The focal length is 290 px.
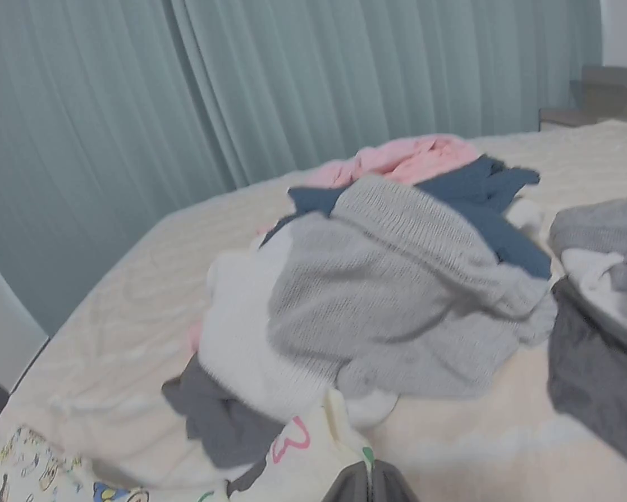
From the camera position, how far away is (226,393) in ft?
0.607

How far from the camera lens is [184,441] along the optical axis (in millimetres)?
195

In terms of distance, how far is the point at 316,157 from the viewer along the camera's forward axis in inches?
46.16

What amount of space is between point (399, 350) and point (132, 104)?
1.343 metres

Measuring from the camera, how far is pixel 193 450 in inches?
7.30

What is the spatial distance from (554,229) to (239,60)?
1135mm

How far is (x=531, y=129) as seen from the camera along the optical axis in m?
1.096

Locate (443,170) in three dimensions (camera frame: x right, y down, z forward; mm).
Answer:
(115, -77, 250)

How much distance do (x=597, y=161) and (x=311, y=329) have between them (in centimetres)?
70.9

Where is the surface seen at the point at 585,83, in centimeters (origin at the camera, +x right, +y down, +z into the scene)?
(116.6, -84.9, 90.8)

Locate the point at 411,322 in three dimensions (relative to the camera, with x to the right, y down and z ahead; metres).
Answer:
(0.066, 0.047, 0.186)

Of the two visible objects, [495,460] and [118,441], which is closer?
[495,460]

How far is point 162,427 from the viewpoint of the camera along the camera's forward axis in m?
0.214

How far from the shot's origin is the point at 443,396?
0.530 feet

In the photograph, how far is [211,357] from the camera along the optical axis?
0.619ft

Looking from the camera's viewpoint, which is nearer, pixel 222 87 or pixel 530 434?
pixel 530 434

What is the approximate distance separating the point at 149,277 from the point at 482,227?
1.917ft

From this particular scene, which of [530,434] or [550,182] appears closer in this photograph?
[530,434]

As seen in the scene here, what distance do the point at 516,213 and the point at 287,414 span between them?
251 mm

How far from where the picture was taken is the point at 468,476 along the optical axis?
0.372 feet

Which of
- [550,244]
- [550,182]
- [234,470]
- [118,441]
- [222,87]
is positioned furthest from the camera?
[222,87]

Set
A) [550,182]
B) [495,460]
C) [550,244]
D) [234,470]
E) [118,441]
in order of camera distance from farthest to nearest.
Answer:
[550,182]
[550,244]
[118,441]
[234,470]
[495,460]

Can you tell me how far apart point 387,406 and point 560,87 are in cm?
165.3
